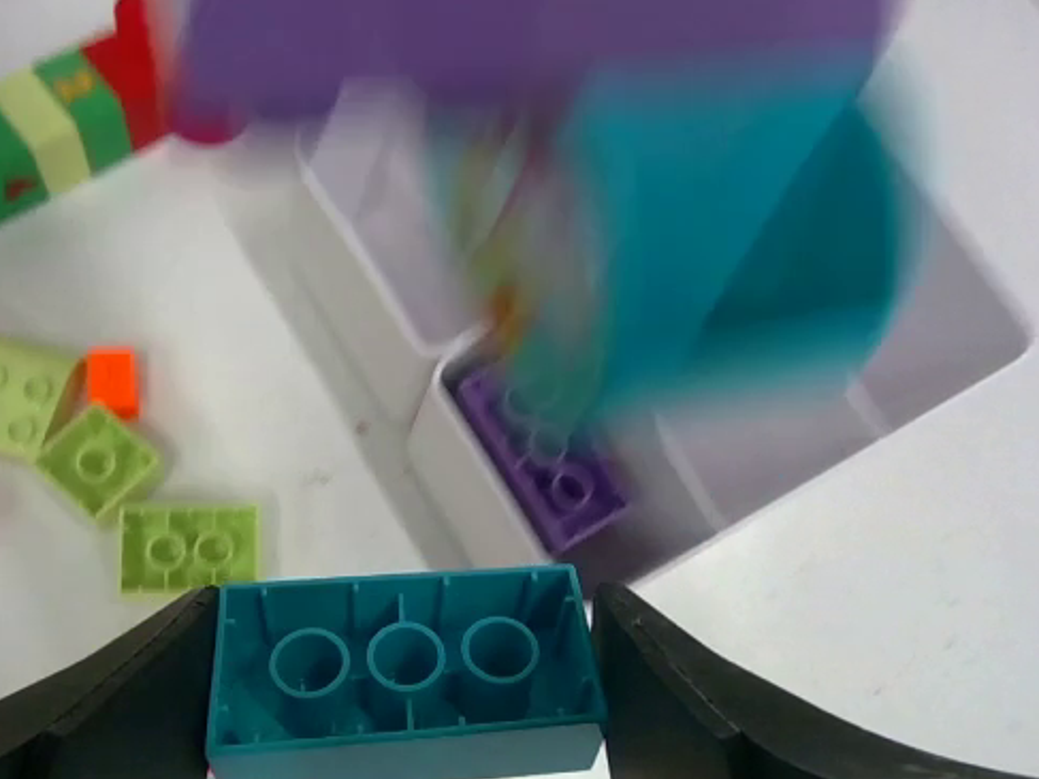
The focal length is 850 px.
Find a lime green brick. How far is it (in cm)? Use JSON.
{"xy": [178, 549], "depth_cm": 29.3}
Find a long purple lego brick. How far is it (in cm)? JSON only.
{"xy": [269, 48], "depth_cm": 6.3}
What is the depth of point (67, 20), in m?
0.362
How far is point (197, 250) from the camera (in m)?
0.345
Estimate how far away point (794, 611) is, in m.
0.355
